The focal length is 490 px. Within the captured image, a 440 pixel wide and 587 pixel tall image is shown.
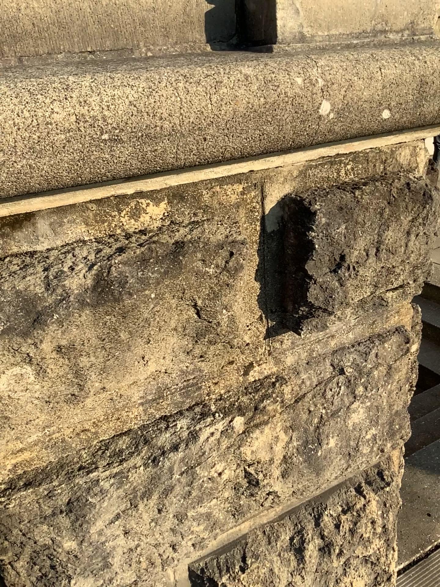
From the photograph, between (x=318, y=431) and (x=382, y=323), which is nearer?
(x=318, y=431)

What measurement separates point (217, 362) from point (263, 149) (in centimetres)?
47

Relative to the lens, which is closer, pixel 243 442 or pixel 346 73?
pixel 346 73

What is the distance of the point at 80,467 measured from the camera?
93 cm

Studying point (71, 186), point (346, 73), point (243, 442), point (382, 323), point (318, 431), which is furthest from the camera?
point (382, 323)

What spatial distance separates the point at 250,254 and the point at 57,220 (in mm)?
373

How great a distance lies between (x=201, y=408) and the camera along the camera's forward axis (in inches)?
42.0

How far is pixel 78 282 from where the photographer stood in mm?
717

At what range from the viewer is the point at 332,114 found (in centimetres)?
82

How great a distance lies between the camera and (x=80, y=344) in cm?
75

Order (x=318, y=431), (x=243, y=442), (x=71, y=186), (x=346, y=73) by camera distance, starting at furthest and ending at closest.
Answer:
(x=318, y=431) > (x=243, y=442) > (x=346, y=73) > (x=71, y=186)

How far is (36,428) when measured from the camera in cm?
84

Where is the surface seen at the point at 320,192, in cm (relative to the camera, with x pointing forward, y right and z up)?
(98, 21, 19)

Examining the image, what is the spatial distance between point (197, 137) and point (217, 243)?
0.63 feet

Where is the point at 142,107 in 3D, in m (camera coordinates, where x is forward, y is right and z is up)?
(0.67, -0.11, 0.25)

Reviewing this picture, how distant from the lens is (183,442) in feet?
3.31

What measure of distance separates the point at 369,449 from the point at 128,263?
92 centimetres

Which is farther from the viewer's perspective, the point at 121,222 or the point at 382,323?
the point at 382,323

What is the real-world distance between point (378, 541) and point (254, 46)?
137 centimetres

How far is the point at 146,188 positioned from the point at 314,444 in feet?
2.44

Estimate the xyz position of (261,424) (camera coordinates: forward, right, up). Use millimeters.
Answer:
(1090, 95, -307)

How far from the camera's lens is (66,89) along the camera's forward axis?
0.63 meters

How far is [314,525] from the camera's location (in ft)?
4.47
